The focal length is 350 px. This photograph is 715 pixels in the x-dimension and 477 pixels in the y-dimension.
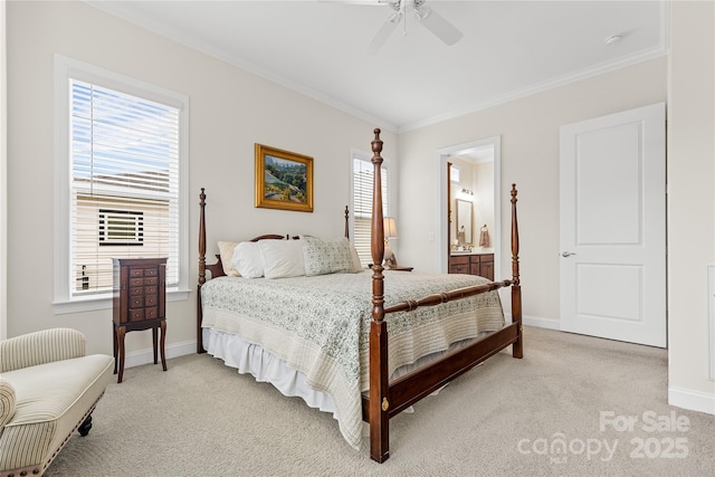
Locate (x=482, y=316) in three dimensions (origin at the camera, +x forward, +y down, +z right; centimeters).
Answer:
(273, 60, 96)

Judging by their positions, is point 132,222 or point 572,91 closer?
point 132,222

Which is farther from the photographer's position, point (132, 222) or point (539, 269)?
point (539, 269)

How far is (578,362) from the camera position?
2.93 meters

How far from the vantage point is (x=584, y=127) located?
12.3ft

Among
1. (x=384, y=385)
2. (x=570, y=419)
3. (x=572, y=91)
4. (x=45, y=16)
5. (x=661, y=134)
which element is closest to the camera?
(x=384, y=385)

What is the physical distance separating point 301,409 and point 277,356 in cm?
35

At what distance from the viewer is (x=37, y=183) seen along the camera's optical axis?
2.45 metres

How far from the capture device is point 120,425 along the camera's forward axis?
1.95 m

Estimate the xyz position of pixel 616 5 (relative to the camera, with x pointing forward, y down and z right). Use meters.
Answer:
(2.75, -1.82, 2.01)

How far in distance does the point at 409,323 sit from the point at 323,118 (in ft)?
10.4

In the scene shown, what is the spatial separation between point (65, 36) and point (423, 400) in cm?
359

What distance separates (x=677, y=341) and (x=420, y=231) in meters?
3.36

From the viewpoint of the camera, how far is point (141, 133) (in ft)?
9.73

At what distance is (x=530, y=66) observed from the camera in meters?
3.69

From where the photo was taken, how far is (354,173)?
4.86 meters

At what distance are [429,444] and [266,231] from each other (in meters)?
2.69

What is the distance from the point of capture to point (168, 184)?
3137 millimetres

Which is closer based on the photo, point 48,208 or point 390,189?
point 48,208

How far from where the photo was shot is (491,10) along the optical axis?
281 centimetres

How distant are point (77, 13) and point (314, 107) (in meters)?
2.29

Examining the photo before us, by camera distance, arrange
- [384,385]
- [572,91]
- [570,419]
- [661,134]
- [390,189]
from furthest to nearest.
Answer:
[390,189], [572,91], [661,134], [570,419], [384,385]

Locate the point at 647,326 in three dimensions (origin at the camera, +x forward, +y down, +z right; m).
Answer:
(3.37, 0.84, 2.77)
